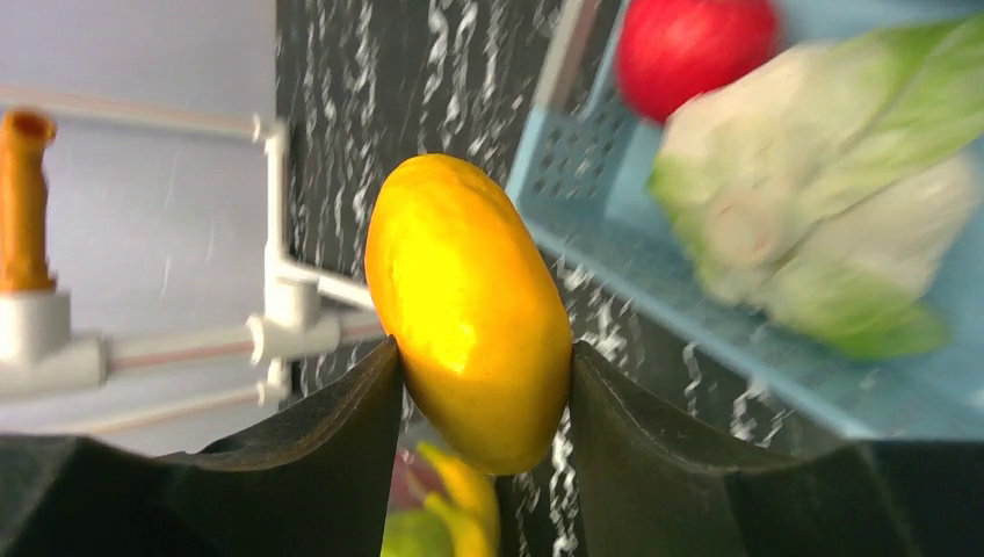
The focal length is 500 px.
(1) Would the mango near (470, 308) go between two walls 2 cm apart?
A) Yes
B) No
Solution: B) No
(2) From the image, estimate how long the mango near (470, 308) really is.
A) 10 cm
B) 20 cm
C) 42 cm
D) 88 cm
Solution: A) 10 cm
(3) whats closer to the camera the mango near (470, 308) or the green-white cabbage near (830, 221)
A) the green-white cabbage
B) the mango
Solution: B) the mango
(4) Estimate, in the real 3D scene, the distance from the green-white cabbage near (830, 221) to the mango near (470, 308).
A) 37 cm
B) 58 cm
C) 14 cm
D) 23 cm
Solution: C) 14 cm
